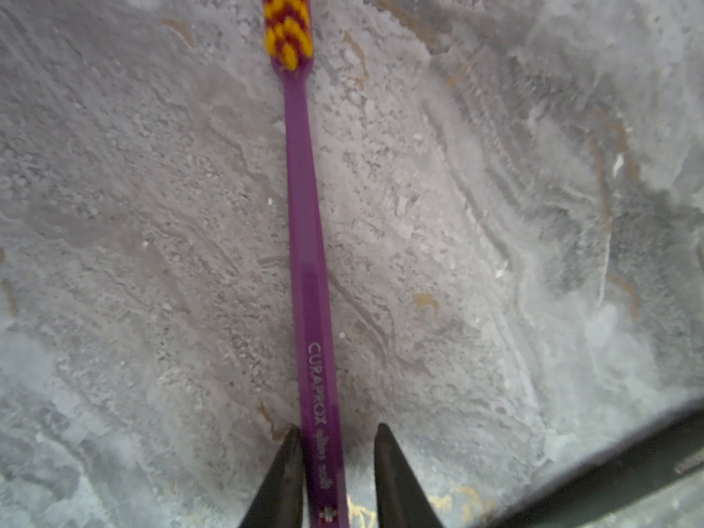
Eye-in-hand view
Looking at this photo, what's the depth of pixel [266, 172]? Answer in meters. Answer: 0.089 m
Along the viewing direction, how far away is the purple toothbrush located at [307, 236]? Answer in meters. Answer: 0.087 m
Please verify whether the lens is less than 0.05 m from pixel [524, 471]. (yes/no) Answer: no
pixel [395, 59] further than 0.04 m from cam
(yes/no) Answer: yes
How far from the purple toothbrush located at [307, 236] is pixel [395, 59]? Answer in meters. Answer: 0.058 m
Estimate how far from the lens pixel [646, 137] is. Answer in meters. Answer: 0.107 m
